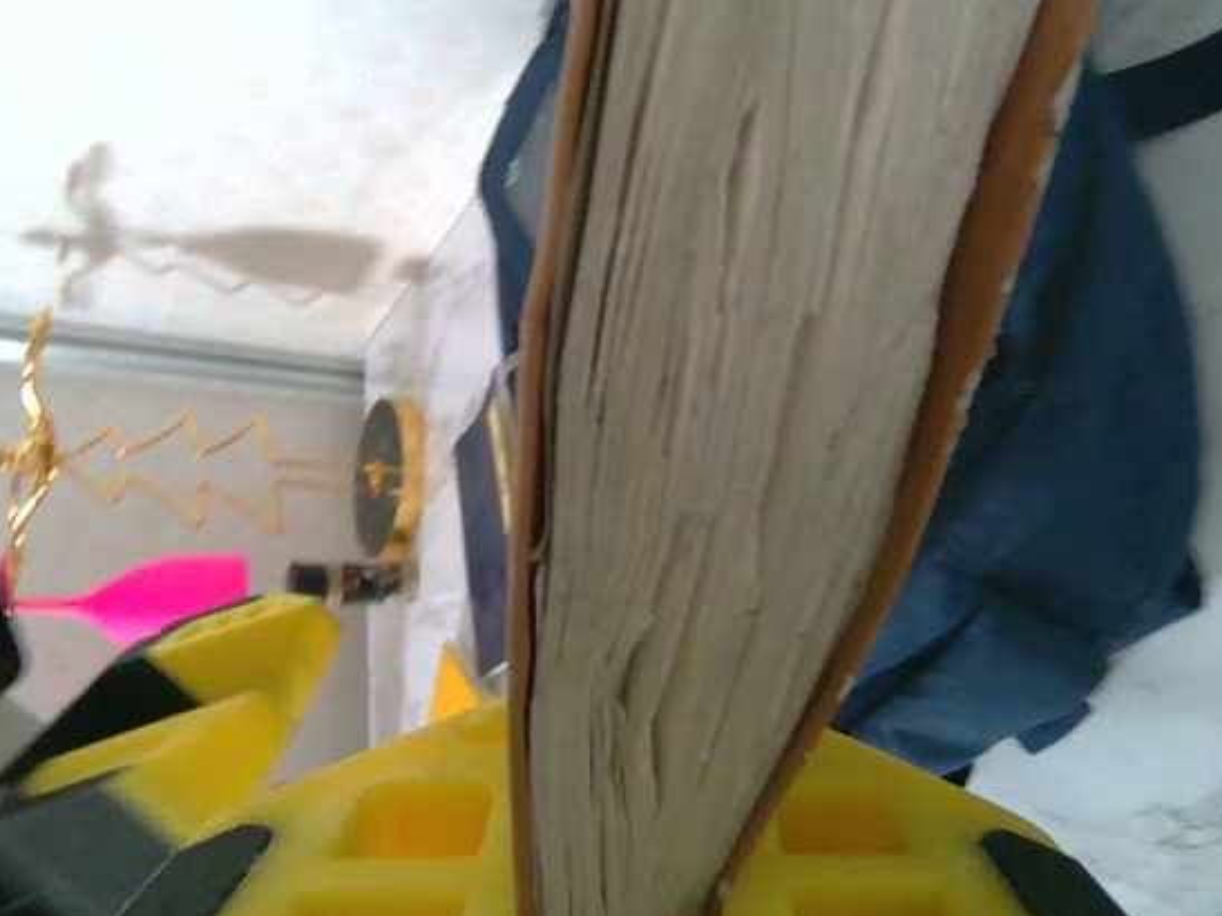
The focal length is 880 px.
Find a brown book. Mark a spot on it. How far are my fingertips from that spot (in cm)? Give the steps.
Where the fingertips would meet: pixel (630, 737), depth ≈ 9.3 cm
Brown book: pixel (827, 45), depth ≈ 4.8 cm
Ahead = object depth − fingertip depth = 4.8 − 9.3 = -4.5 cm
Right of the fingertips ≈ 1.1 cm
Down from the fingertips ≈ -5.5 cm
Total distance = √(ahead² + right² + down²) = √((-4.5)² + 1.1² + (-5.5)²) = 7.2 cm
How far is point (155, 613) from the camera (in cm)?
66.1
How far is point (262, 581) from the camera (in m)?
0.903
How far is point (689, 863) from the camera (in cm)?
5.9
